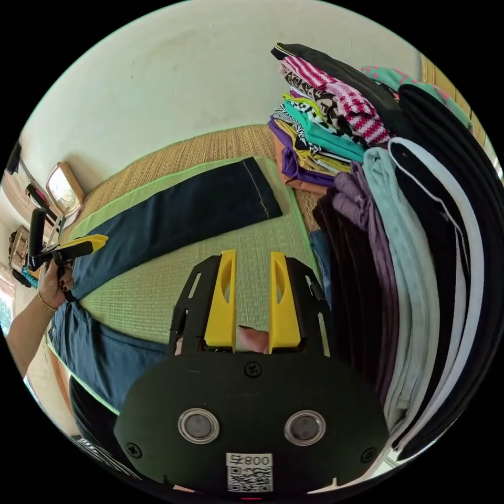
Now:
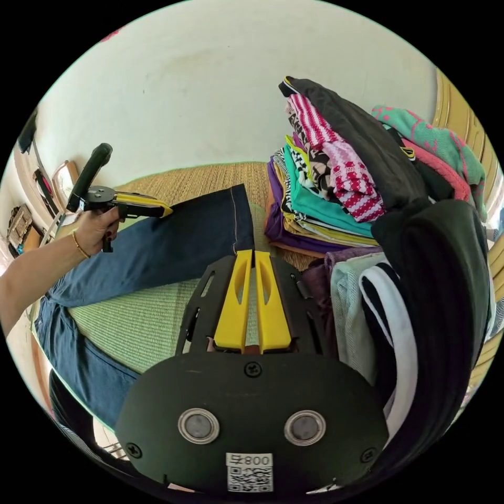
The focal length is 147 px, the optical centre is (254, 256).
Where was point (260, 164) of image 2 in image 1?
[259, 125]
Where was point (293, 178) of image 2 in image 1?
[302, 119]
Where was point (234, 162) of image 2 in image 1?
[233, 127]
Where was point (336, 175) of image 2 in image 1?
[343, 102]
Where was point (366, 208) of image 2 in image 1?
[373, 130]
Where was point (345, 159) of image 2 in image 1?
[348, 91]
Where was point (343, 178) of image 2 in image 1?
[350, 103]
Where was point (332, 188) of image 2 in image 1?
[341, 115]
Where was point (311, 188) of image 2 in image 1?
[321, 123]
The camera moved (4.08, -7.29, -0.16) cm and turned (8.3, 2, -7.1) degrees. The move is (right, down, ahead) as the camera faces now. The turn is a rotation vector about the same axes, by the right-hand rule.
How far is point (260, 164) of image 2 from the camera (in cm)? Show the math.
Match in image 1: (259, 125)
Lens distortion: too large to triangulate
Depth ≈ 52.8 cm
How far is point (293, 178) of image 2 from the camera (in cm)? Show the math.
Match in image 1: (302, 119)
Lens distortion: too large to triangulate
Depth ≈ 23.1 cm
